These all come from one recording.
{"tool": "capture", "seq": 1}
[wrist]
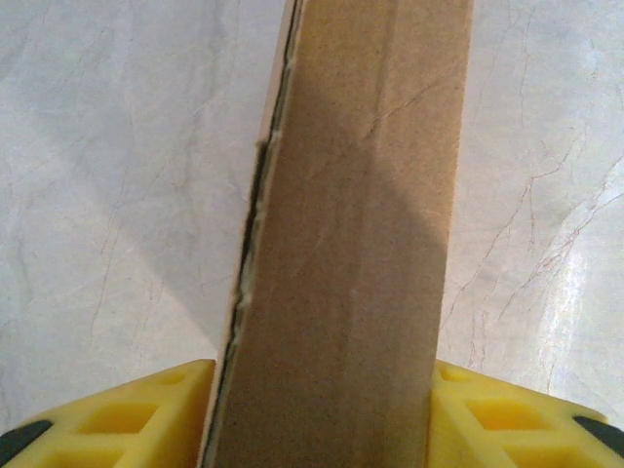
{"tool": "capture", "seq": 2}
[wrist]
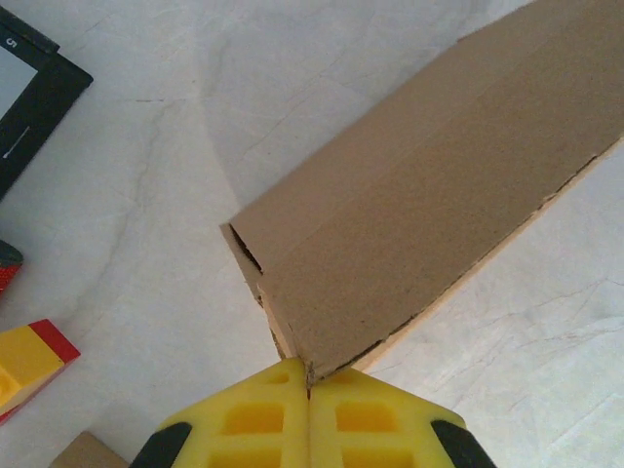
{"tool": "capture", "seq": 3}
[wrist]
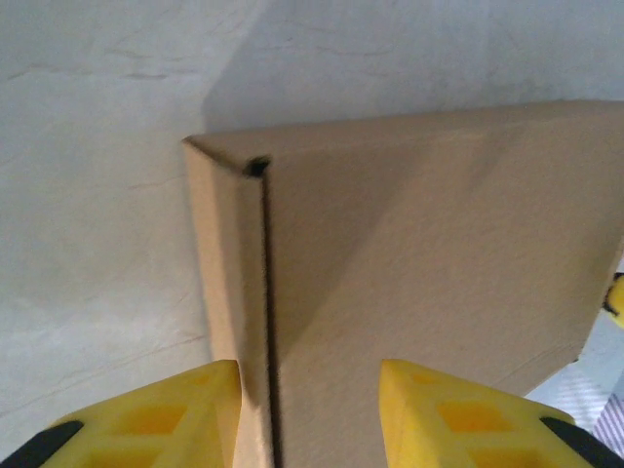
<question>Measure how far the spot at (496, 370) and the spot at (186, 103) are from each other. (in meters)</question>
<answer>0.168</answer>
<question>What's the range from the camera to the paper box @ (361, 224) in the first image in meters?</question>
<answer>0.072</answer>
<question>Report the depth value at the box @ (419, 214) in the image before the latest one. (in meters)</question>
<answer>0.089</answer>
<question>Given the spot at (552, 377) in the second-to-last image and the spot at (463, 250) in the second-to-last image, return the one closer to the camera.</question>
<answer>spot at (463, 250) in the second-to-last image</answer>
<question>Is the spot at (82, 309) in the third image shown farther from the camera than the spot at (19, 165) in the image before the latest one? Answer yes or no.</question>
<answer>no</answer>
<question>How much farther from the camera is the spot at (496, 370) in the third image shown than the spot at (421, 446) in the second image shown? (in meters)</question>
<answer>0.115</answer>
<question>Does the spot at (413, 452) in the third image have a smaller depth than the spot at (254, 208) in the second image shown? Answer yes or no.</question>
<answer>yes</answer>
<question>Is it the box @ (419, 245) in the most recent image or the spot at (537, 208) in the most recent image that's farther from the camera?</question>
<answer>spot at (537, 208) in the most recent image</answer>
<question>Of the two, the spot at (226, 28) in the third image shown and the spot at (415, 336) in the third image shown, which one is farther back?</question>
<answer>spot at (415, 336) in the third image shown</answer>
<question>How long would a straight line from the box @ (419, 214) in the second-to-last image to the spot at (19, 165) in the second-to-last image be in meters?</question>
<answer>0.252</answer>
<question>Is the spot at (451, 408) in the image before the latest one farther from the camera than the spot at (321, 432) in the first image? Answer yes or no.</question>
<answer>yes</answer>
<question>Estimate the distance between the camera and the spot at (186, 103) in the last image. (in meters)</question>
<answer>0.099</answer>
